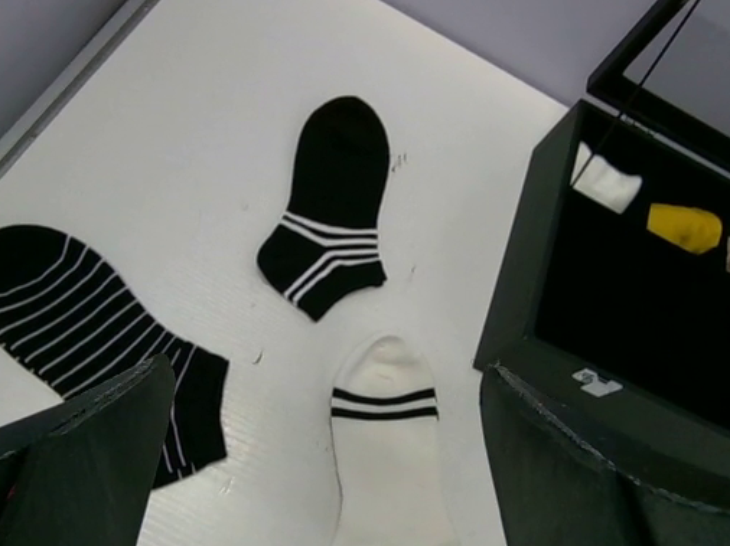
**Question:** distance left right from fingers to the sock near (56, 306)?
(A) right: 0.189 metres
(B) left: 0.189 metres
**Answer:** (B)

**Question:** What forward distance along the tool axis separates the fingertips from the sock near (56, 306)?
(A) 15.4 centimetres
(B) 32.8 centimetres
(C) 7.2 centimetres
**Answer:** (A)

